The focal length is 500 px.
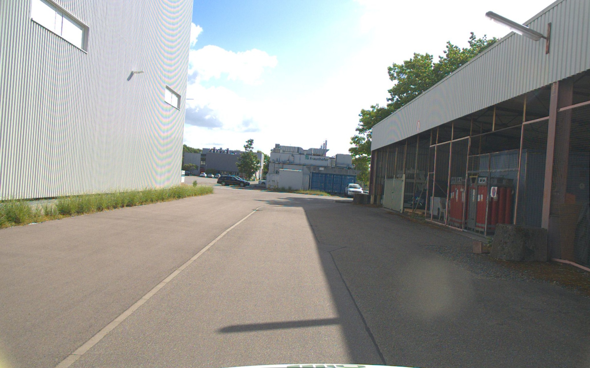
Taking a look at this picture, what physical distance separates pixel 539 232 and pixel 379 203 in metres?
24.1

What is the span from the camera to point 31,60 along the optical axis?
51.5ft

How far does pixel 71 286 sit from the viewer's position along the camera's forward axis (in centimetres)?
638

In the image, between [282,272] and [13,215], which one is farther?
[13,215]

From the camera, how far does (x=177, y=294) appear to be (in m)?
6.62

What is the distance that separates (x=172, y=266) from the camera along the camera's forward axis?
8477mm

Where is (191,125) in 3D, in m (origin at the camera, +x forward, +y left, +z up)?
(40.37, 8.84, 4.30)

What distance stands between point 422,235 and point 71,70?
45.4 ft

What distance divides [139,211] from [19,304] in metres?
12.2

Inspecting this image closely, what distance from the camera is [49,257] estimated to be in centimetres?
807

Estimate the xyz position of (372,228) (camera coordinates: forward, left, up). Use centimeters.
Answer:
(1749, -257, -158)

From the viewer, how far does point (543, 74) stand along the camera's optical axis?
11769 mm

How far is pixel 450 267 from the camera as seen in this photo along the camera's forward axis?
9.71 metres

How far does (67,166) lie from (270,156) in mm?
53944

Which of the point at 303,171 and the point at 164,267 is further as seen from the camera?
the point at 303,171

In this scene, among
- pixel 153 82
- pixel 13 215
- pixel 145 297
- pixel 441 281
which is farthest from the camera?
pixel 153 82

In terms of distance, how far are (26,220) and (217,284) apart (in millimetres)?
6397

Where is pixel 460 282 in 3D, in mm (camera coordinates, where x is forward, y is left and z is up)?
(8120, -2627, -1593)

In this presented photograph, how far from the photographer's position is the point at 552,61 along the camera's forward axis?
11.4 m

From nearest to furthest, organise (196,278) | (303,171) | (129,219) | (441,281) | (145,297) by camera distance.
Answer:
(145,297) < (196,278) < (441,281) < (129,219) < (303,171)

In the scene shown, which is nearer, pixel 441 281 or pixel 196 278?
pixel 196 278

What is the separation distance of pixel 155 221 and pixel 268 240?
4295mm

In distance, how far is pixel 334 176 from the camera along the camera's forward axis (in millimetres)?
66195
